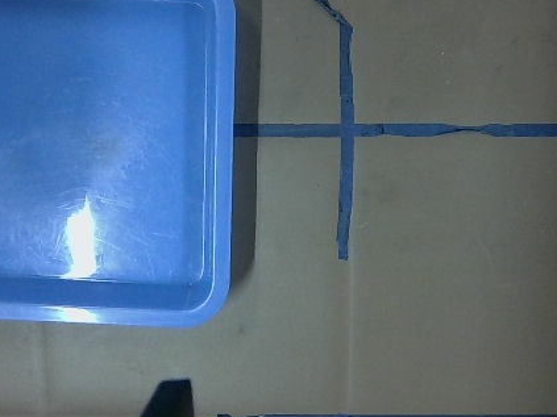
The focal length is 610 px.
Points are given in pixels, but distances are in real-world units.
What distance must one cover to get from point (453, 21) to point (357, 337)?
256 mm

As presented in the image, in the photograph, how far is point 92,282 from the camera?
0.501m

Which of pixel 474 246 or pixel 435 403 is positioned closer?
pixel 474 246

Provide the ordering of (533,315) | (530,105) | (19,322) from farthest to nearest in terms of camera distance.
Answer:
1. (19,322)
2. (533,315)
3. (530,105)

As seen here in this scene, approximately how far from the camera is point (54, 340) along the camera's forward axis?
51.5 cm

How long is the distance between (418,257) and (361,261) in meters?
0.044

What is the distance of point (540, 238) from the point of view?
463 millimetres

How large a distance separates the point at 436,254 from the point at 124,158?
251mm

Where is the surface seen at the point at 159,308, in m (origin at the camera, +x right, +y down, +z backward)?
(-0.088, 0.074, -0.472)

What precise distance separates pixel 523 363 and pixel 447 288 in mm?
90

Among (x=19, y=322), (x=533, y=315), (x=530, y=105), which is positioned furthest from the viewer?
(x=19, y=322)

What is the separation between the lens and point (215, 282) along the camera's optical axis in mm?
460

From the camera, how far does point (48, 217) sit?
49.2 centimetres

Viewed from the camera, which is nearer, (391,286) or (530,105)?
(530,105)

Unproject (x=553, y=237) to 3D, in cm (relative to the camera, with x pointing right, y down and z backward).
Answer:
(21.3, 2.3, -46.2)

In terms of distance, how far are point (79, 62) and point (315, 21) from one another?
17.7 centimetres

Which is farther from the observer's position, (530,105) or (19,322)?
(19,322)

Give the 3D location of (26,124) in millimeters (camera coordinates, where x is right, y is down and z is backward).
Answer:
(-189, -64, -476)

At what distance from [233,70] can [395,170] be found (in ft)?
0.468

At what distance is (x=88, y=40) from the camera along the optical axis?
1.502 ft

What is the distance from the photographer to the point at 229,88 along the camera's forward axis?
427 millimetres

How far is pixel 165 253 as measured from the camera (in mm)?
491

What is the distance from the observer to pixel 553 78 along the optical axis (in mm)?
436
